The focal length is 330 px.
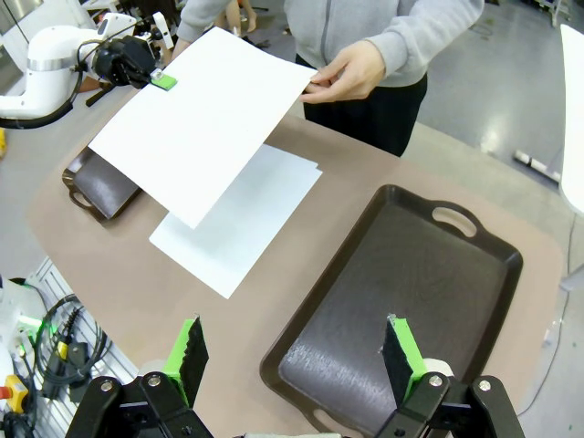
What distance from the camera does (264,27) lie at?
2.58m

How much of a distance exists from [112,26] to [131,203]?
371 mm

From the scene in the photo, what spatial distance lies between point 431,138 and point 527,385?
1.61 meters

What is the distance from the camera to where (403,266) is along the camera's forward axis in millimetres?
505

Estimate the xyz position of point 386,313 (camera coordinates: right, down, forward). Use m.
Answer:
(0.140, 0.128, 0.475)

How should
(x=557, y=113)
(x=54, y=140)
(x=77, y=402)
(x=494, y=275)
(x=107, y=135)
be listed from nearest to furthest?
(x=107, y=135) → (x=494, y=275) → (x=77, y=402) → (x=557, y=113) → (x=54, y=140)

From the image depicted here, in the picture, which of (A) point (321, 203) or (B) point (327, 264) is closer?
(B) point (327, 264)

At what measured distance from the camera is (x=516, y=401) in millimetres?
375

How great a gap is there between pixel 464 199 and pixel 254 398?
1.630ft

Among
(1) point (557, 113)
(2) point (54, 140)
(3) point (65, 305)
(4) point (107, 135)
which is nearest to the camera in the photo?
(4) point (107, 135)

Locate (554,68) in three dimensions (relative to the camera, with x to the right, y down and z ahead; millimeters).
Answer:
(2306, -1420, 1986)

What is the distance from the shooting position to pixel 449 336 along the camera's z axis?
1.446ft

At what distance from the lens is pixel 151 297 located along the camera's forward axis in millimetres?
545

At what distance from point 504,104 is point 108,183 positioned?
90.90 inches

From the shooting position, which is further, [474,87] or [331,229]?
[474,87]

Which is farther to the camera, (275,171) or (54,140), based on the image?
(54,140)

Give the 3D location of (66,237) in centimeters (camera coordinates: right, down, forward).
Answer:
(-53.2, 2.0, 63.8)

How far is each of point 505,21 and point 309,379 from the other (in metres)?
3.77

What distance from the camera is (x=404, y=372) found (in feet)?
0.34

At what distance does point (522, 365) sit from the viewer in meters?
0.40

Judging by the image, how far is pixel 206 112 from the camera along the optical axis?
0.44 metres

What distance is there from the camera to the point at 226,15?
2.04 metres

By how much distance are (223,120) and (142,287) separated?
1.105 feet
